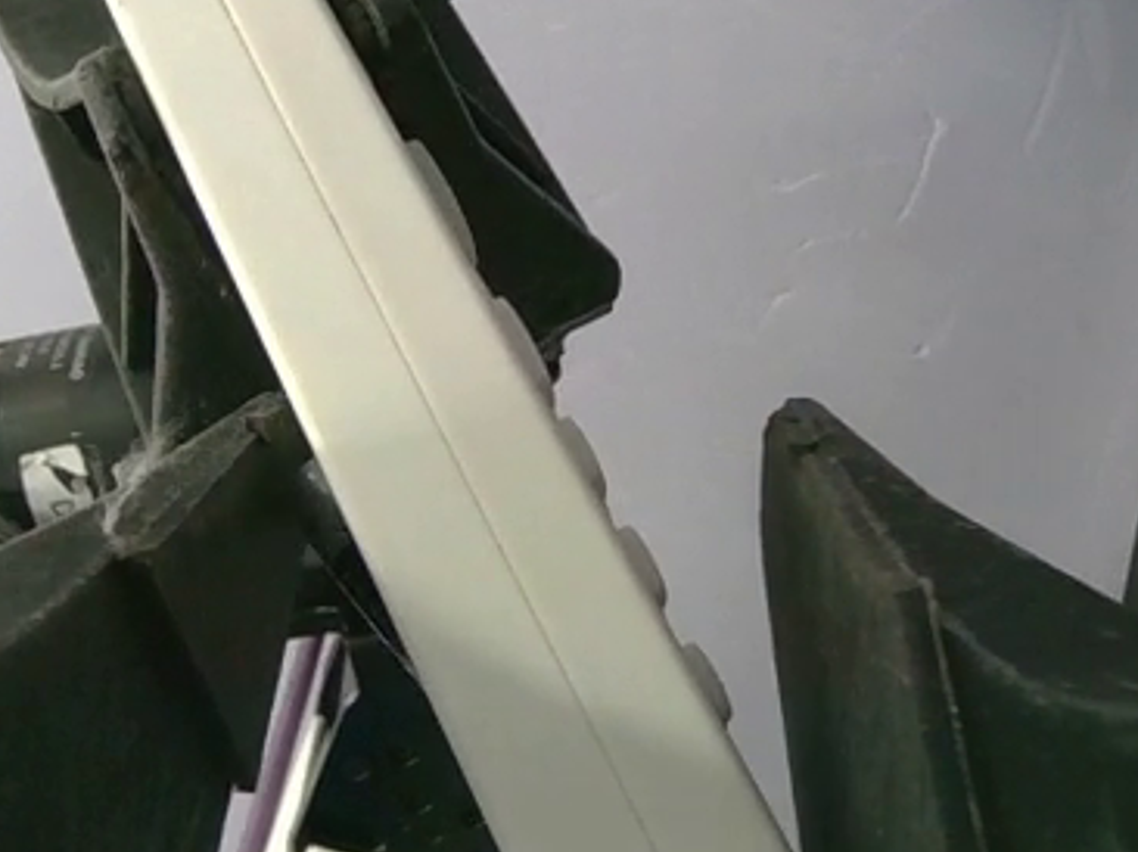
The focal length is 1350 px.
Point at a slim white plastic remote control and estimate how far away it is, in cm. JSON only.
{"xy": [579, 707], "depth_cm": 10.1}
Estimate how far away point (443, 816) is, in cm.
30.2
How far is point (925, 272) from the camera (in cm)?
70.2
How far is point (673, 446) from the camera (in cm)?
69.7
